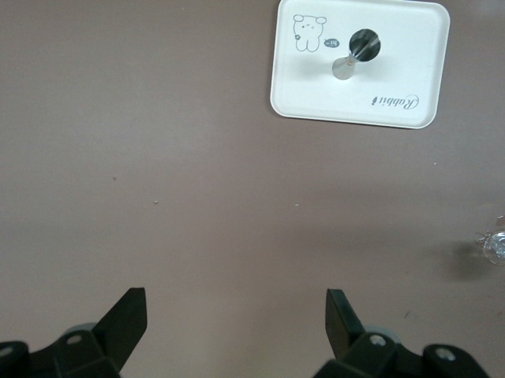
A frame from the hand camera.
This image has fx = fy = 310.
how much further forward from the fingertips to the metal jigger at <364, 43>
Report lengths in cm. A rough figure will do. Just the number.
30
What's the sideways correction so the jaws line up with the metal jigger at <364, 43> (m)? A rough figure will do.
right: 0.17
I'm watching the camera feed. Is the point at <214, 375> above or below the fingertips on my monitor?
below
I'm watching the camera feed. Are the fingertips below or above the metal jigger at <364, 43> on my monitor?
below
